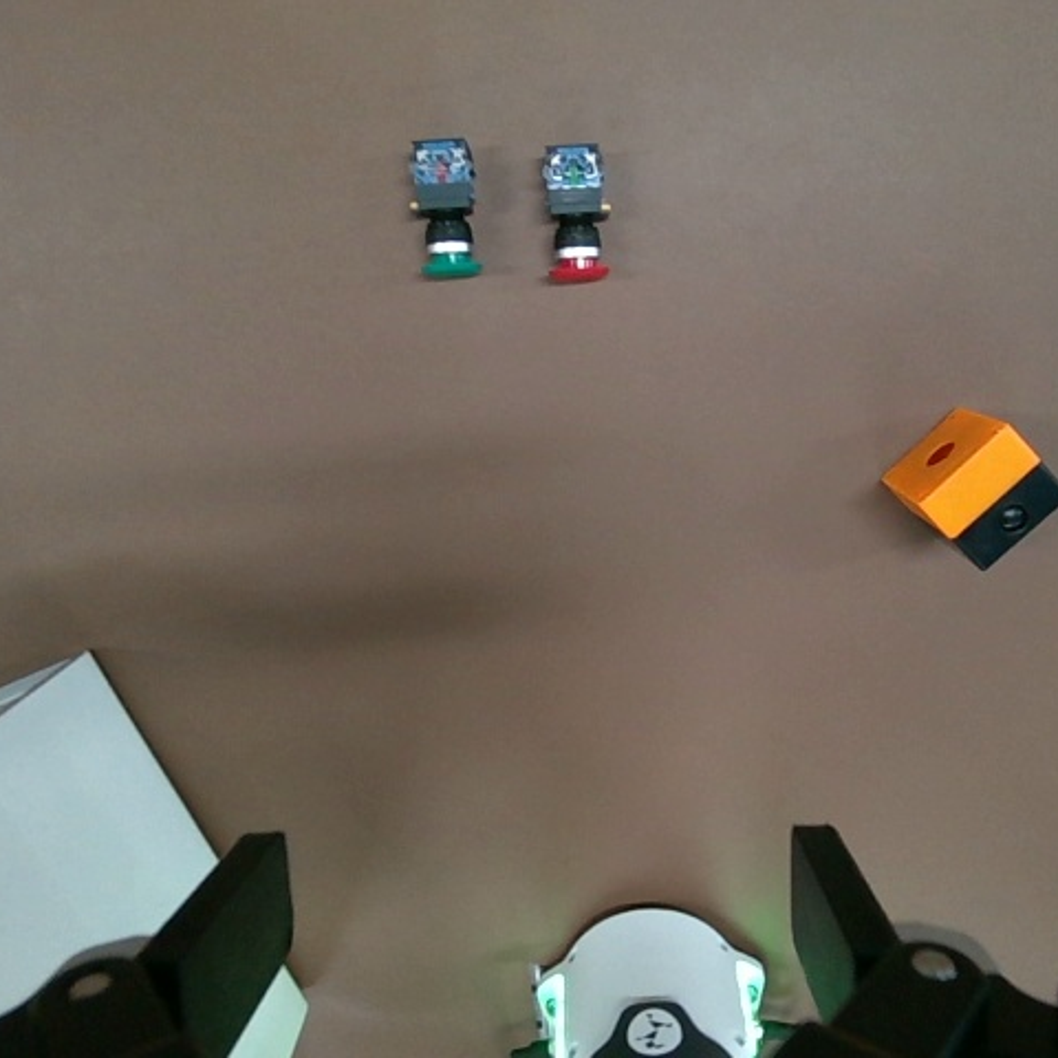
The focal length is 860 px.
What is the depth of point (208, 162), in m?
0.54
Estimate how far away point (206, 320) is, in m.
0.57
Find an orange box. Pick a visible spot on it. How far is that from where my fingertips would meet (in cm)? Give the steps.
Where the fingertips would meet: at (541, 843), depth ~ 16.4 cm
Orange box: at (973, 457), depth ~ 51.9 cm
Forward = object depth - fingertip depth = 51.9 - 16.4 = 35.5 cm
Right of the fingertips ~ 24.0 cm
Down from the fingertips ~ -10.6 cm
Total distance = sqrt(forward**2 + right**2 + down**2) = sqrt(35.5**2 + 24.0**2 + (-10.6)**2) = 44.1 cm
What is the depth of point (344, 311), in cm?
56.6
